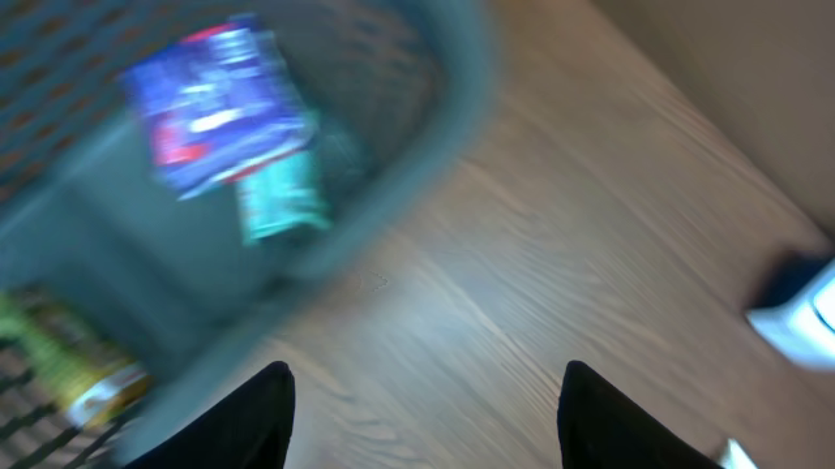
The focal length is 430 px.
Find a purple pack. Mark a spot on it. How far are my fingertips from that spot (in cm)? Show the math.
Where the fingertips would meet: at (414, 386), depth ≈ 9.5 cm
Purple pack: at (213, 97), depth ≈ 35.2 cm
Forward = object depth − fingertip depth = 35.2 − 9.5 = 25.7 cm
Right of the fingertips ≈ -17.1 cm
Down from the fingertips ≈ -15.0 cm
Straight-line distance = √(forward² + right² + down²) = √(25.7² + (-17.1)² + (-15.0)²) = 34.3 cm
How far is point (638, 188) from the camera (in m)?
0.51
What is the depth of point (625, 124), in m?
0.52
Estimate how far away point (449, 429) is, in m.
0.46
